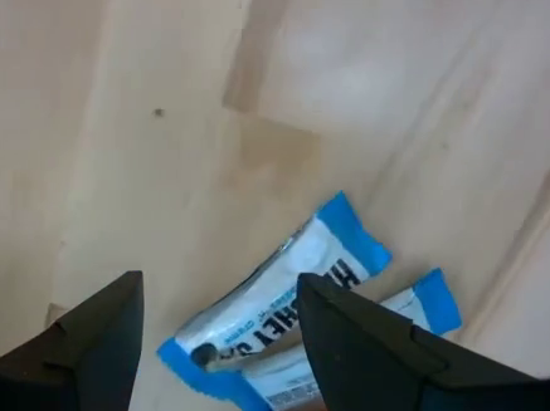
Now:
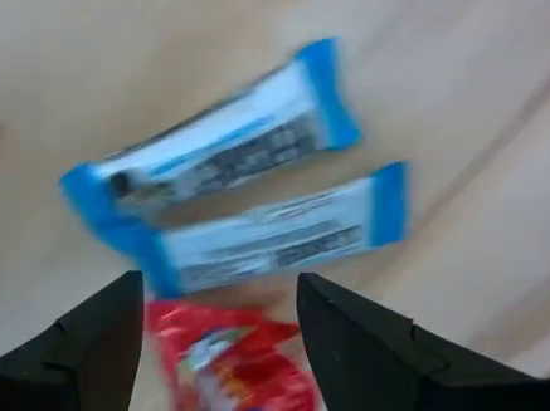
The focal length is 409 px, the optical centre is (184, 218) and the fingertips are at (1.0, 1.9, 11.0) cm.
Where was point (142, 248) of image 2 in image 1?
[236, 391]
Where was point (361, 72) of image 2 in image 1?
[371, 209]
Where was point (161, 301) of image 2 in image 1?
out of view
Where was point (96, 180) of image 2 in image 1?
[184, 355]
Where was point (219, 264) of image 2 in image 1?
[297, 389]
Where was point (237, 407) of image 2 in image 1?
out of view
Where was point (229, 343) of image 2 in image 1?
out of view
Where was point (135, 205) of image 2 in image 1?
[220, 364]
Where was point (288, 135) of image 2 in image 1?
[334, 276]
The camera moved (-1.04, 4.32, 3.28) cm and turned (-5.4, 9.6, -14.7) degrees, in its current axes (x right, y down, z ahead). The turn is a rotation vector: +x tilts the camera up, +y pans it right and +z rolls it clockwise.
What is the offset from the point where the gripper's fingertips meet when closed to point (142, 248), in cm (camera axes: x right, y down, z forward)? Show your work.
Same point in image 1: (236, 391)
Lens distortion: small
Corrected for the turn = (236, 391) rotated by (5.4, -9.6, 14.7) degrees = (128, 346)
Shift in y = 346 - 248 = 98 px
Pixels from centre = 346 - 218 = 128 px
Depth = (focal length × move down - pixels from centre × move ahead) / shift = (409 × 4.32 - 128 × 3.28) / 98 = (1766.88 - 419.84) / 98 = 1347.04 / 98 = 13.7 cm
Right of the camera = (x - centre x) × depth / focal length = (142 - 184) × 13.7 / 409 = -1.4 cm
Down from the camera = (y - centre y) × depth / focal length = (248 - 218) × 13.7 / 409 = 1.0 cm
From the fingertips = (right, down, depth) - fingertips = (-1.4, 1.0, 13.7) - (1.0, 1.9, 11.0) = (-2.4, -0.9, 2.7) cm
Between the fingers? no
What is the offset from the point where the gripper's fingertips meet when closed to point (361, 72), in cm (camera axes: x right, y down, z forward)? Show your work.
Same point in image 1: (371, 209)
Lens distortion: small
Corrected for the turn = (371, 209) rotated by (5.4, -9.6, 14.7) degrees = (295, 209)
Shift in y = 209 - 72 = 137 px
Pixels from centre = 209 - 218 = -9 px
Depth = (focal length × move down - pixels from centre × move ahead) / shift = (409 × 4.32 - (-9) × 3.28) / 137 = (1766.88 - (-29.52)) / 137 = 1796.4 / 137 = 13.1 cm
Right of the camera = (x - centre x) × depth / focal length = (361 - 184) × 13.1 / 409 = 5.7 cm
Down from the camera = (y - centre y) × depth / focal length = (72 - 218) × 13.1 / 409 = -4.7 cm
From the fingertips = (right, down, depth) - fingertips = (5.7, -4.7, 13.1) - (1.0, 1.9, 11.0) = (4.7, -6.6, 2.1) cm
Between the fingers? no
